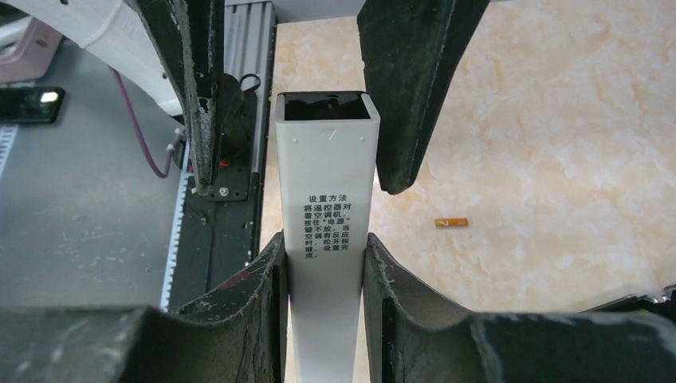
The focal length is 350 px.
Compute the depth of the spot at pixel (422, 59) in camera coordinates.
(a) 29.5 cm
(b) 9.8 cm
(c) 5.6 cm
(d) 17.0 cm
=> b
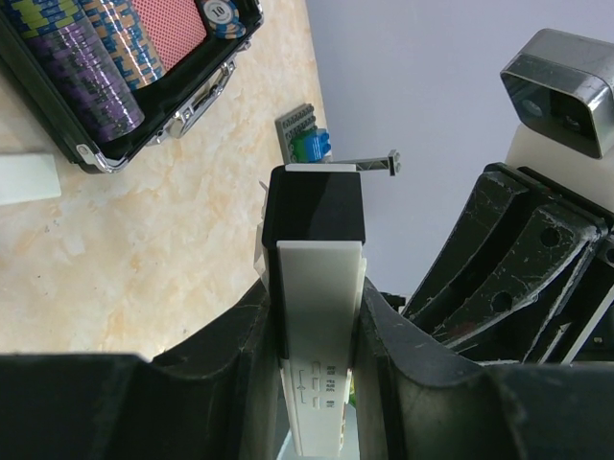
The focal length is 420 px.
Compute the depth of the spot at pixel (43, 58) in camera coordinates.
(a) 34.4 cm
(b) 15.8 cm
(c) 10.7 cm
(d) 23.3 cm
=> d
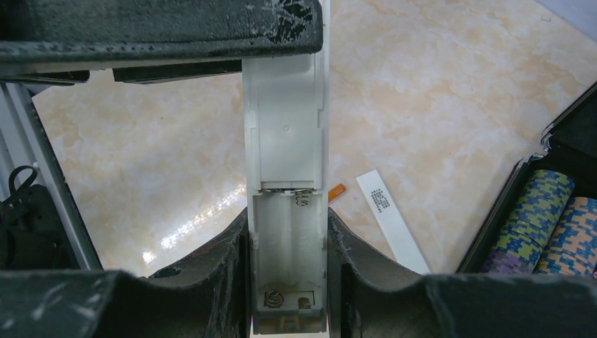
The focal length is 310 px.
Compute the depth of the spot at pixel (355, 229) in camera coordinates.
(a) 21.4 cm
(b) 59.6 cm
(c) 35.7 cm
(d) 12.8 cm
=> c
